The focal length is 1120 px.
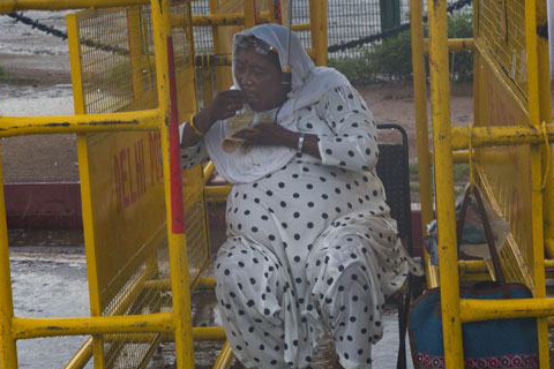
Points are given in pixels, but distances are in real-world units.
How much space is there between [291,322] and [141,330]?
502 millimetres

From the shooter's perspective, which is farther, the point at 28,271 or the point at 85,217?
the point at 28,271

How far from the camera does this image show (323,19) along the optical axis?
602cm

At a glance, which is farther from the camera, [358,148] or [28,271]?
[28,271]

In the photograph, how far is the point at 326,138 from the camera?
157 inches

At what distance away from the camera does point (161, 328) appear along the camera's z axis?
370cm

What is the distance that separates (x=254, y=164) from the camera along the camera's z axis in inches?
161

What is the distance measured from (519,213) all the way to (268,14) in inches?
100

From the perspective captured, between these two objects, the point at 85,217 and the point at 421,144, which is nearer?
the point at 85,217

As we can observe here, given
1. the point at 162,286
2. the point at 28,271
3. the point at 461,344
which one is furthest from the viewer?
the point at 28,271

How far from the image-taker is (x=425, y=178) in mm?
5197

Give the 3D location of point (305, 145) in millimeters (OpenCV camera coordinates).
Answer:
(100, -138, 3990)

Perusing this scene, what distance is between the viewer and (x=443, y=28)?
3.43m

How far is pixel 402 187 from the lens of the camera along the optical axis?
504 cm

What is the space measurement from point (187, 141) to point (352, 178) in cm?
62

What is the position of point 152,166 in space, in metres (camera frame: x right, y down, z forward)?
(-0.49, -0.07, 4.46)

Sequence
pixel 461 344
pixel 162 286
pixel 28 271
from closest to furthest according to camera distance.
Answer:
pixel 461 344
pixel 162 286
pixel 28 271

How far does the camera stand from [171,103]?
11.8 ft

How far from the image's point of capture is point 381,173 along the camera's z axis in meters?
5.04

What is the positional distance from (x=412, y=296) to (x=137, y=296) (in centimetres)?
150

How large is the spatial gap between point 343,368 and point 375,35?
6883 millimetres

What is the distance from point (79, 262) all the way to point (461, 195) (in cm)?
222

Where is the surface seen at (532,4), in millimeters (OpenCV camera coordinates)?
(885, -625, 3880)
